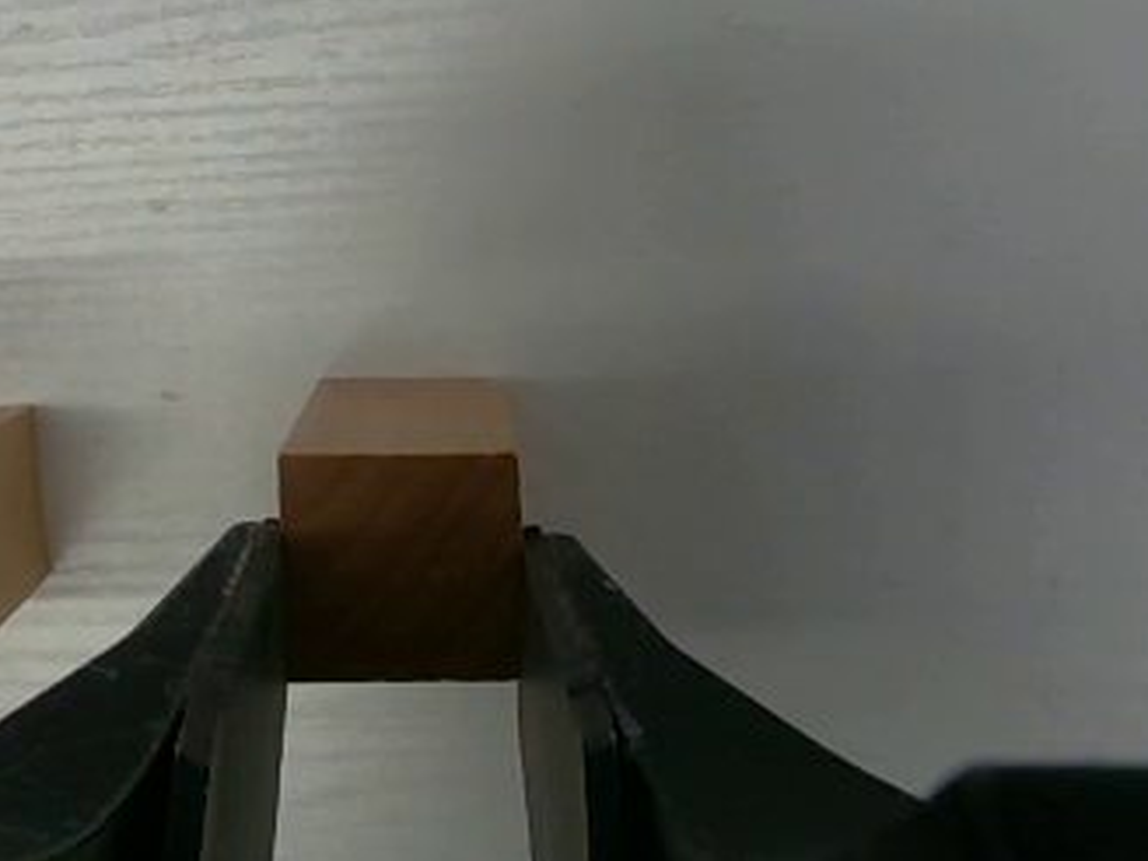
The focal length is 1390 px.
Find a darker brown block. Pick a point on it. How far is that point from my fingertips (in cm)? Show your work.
Where the fingertips would meet: at (401, 562), depth ≈ 14.9 cm
Darker brown block: at (400, 470), depth ≈ 13.9 cm
Ahead = object depth - fingertip depth = 13.9 - 14.9 = -1.0 cm
Right of the fingertips ≈ 0.0 cm
Down from the fingertips ≈ -1.1 cm
Distance = √(ahead² + right² + down²) = √((-1.0)² + 0.0² + (-1.1)²) = 1.5 cm
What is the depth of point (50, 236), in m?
0.184
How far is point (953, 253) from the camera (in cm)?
18.0
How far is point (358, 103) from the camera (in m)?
0.180
